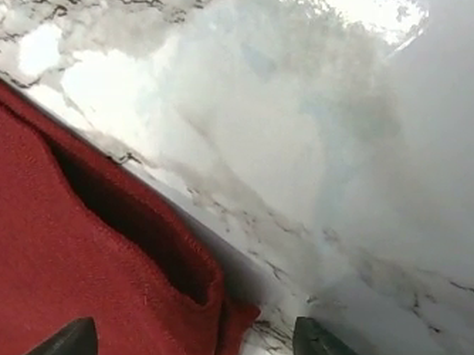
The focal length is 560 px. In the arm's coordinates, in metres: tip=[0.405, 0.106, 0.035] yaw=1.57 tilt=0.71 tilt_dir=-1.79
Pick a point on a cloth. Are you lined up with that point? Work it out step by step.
Cloth: pixel (24, 233)
Spot straight below the gripper: (221, 305)
Offset right in the image ~ -0.106 m
Offset up in the image ~ -0.030 m, after correcting for the viewing angle (in raw pixels, the point is above the landing spot)
Image right, in the arm's axes = (cos(yaw), sin(yaw)) = (cos(1.57), sin(1.57)) = (0.001, 1.000)
Image up, in the arm's axes = (-sin(yaw), cos(yaw)) = (-1.000, 0.001)
Move = offset right * image right + offset up * image up = -0.106 * (0.001, 1.000) + (-0.030) * (-1.000, 0.001) = (0.030, -0.106) m
Goal = tip + move = (0.405, 0.106) + (0.030, -0.106) = (0.435, 0.000) m
Length of the move = sqrt(0.030**2 + (-0.106)**2) = 0.110 m
Lined up (within 0.02 m)? 0.110 >= 0.02, so no
